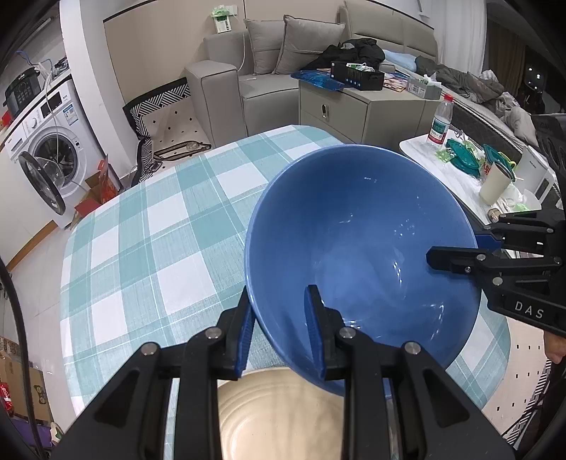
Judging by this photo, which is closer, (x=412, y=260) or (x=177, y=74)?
(x=412, y=260)

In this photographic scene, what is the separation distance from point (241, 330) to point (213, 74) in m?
1.007

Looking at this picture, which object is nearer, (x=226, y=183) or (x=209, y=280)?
(x=209, y=280)

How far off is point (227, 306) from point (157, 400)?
199mm

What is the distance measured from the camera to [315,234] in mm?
168

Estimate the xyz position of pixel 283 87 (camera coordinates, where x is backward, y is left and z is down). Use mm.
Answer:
(-939, -12, -764)

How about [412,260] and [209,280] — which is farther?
[209,280]

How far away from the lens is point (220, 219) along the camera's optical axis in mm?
318

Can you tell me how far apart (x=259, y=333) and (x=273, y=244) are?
13.8 cm

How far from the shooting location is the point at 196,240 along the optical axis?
29.7 cm

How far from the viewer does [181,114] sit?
1360mm

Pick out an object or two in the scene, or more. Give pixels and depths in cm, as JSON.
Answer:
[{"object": "checked table", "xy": [148, 255], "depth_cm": 28.6}, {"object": "big blue bowl", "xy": [361, 255], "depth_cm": 17.7}, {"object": "tan plate", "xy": [283, 413], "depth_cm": 15.8}]

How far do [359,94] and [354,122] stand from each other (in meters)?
0.103

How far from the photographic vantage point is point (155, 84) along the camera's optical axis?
3.545ft

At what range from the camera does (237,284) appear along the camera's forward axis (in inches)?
10.14

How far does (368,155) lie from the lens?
0.149 meters

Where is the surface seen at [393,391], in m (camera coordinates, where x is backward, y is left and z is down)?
(-0.057, -0.042, 0.058)

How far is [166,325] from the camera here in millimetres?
224
